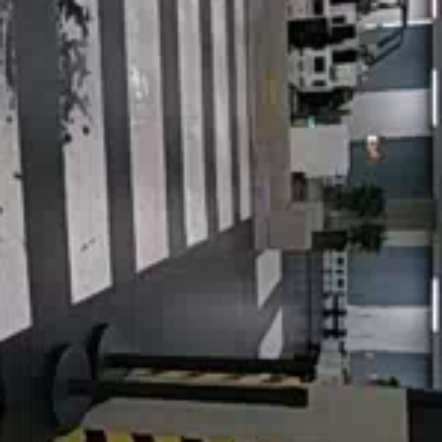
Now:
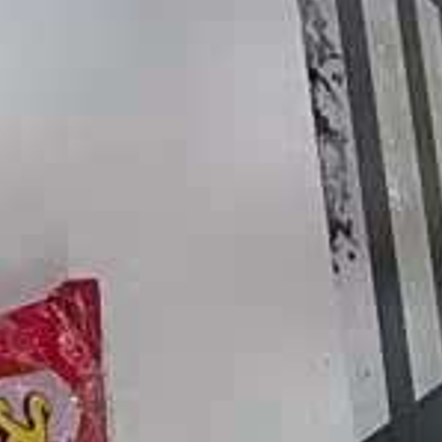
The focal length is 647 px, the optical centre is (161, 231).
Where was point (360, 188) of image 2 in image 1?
[100, 68]
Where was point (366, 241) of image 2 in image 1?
[101, 120]
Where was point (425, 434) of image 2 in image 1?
[144, 301]
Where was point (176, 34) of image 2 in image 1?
out of view
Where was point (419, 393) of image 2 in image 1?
[141, 265]
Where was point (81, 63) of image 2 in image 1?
out of view
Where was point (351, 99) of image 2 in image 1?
out of view
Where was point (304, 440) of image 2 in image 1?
out of view
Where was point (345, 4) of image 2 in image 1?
out of view
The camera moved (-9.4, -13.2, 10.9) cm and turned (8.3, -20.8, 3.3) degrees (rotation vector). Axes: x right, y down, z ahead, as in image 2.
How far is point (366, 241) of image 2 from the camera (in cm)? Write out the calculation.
Same point in image 1: (101, 120)
Lens distortion: small
With the camera's turn undone = (101, 120) rotated by (-8.3, 20.8, -3.3) degrees = (336, 211)
Disparity in x = 336 - 366 = -30 px
Pixels from centre = 336 - 161 = 175 px
Depth = (focal length * move right - pixels from centre * move ahead) / disparity = (647 * (-9.4) - 175 * 10.9) / (-30) = (-6081.8 - 1907.5) / (-30) = -7989.3 / (-30) = 266.3 cm
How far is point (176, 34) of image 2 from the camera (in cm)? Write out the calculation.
Same point in image 1: out of view, so can't triangulate
Estimated depth ~ 37.9 cm
